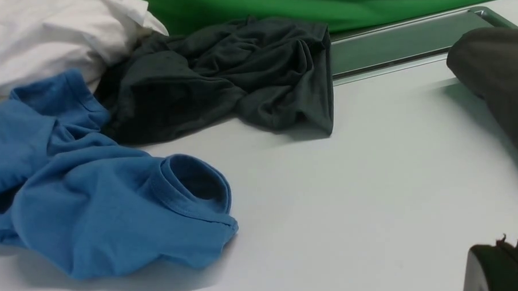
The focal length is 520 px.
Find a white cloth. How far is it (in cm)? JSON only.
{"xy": [26, 37], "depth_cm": 47.1}
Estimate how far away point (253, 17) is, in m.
0.59
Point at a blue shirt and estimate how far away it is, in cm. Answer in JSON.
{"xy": [88, 191], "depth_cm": 36.3}
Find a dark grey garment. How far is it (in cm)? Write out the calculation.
Pixel: (220, 80)
Edges: (99, 86), (331, 74)
Apparent span = √((331 - 99)² + (86 - 74)²) = 232 px
True span ≈ 23.9 cm
Depth = focal length · true span / apparent span = 520 · 23.9 / 232 = 53.6 cm
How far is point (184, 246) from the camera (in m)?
0.34
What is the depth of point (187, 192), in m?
0.38
